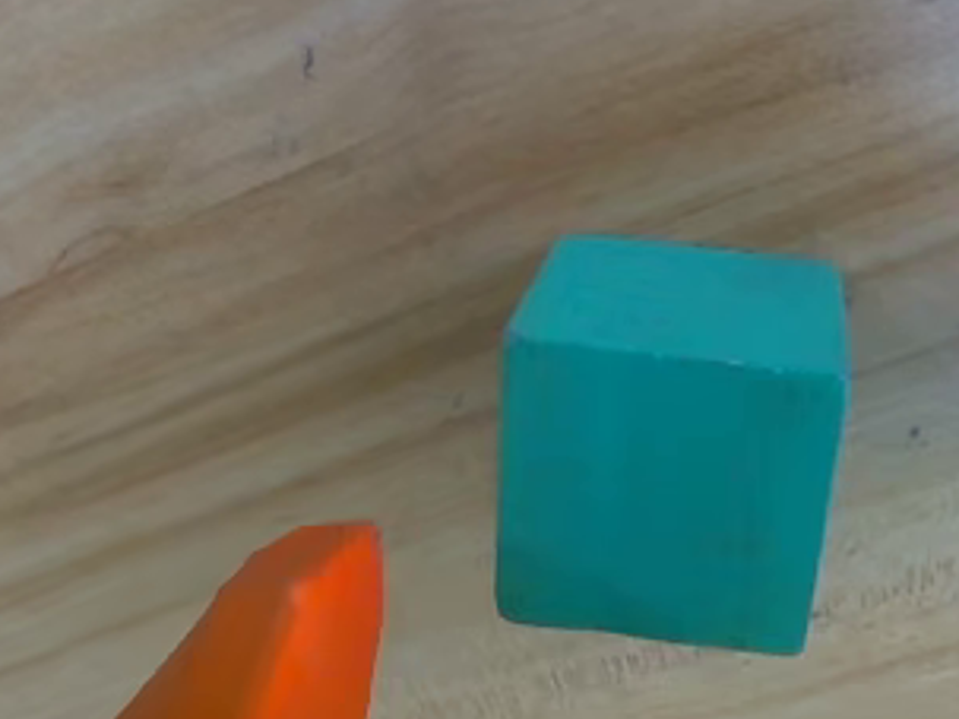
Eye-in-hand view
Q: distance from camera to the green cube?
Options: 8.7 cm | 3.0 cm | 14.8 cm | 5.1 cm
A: 14.8 cm
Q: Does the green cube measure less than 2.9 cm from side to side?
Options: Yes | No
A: No
